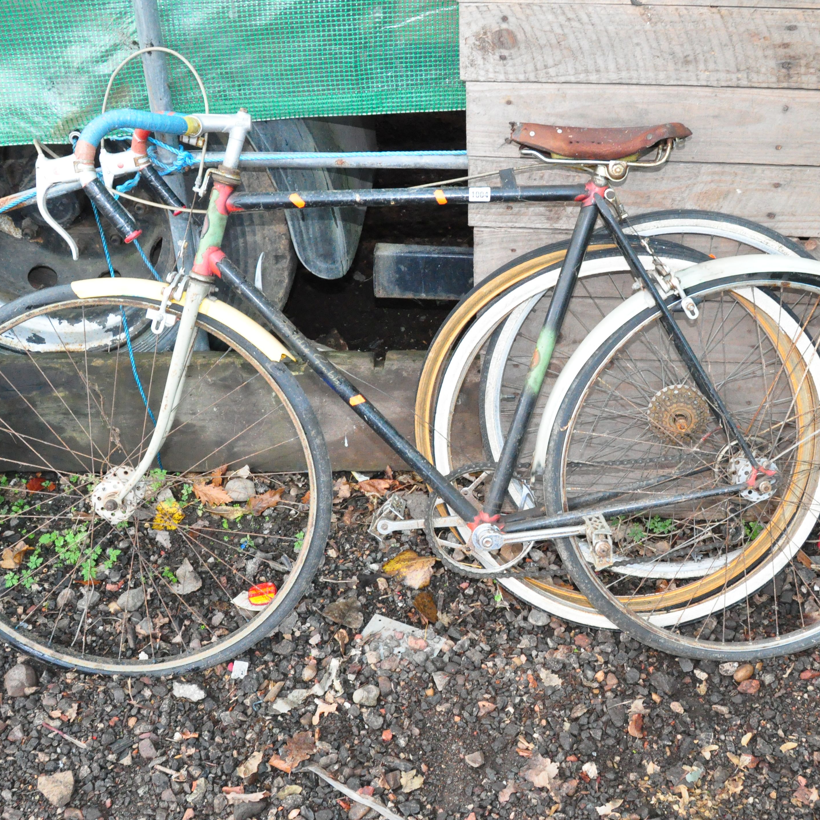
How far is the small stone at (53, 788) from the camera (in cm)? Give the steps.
Endpoints: (37, 786), (73, 786)
Actual span: about 11.1 cm
Apparent span = 73 - 37 = 36 px
Focal length: about 810 px
Depth = focal length * actual span / apparent span = 810 * 11.1 / 36 = 249.8 cm
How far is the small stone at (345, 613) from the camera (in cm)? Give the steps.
Endpoints: (322, 612), (362, 613)
Actual span: about 14.6 cm
Apparent span = sqrt((362 - 322)^2 + (613 - 612)^2) = 40 px
Depth = focal length * actual span / apparent span = 810 * 14.6 / 40 = 295.6 cm
